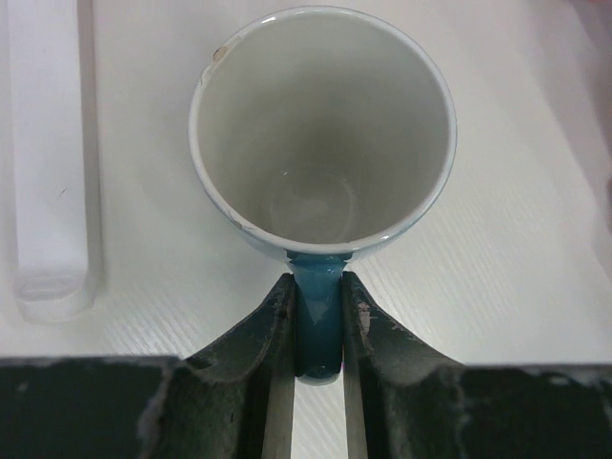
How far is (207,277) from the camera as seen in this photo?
0.714ft

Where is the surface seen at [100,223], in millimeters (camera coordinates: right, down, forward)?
(-101, -3, 209)

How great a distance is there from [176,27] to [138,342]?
0.541 feet

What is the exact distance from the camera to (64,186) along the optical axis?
190 mm

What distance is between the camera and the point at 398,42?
0.130 meters

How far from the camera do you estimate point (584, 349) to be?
259 millimetres

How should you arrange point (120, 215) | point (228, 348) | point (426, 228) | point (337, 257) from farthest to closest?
1. point (426, 228)
2. point (120, 215)
3. point (337, 257)
4. point (228, 348)

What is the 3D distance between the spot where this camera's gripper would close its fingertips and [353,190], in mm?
68

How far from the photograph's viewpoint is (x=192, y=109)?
0.118 m

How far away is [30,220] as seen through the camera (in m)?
0.186

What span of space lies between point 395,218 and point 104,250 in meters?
0.149

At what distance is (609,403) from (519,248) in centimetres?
24.9

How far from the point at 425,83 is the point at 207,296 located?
0.149 meters

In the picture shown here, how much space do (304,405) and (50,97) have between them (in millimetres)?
197

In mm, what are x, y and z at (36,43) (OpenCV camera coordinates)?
(-121, -84, 190)

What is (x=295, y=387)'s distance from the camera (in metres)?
0.224

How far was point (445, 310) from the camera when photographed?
24.2 cm

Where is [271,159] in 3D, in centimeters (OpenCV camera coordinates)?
(-1.6, -3.2, 18.8)

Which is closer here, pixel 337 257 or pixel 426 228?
pixel 337 257

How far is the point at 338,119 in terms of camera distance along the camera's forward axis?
0.170m

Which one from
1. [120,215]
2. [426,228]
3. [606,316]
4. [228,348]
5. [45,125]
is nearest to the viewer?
[228,348]

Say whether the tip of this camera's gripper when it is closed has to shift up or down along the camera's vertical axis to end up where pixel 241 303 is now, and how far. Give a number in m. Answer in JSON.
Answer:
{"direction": "down", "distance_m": 0.020}

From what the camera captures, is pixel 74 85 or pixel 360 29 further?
pixel 74 85

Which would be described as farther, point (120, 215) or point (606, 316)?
point (606, 316)

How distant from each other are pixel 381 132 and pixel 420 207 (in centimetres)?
5.1

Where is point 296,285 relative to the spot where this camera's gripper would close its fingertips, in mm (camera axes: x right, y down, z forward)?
(-8, -2, -24)

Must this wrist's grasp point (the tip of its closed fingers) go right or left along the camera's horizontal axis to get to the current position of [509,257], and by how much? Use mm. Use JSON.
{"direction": "right", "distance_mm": 122}
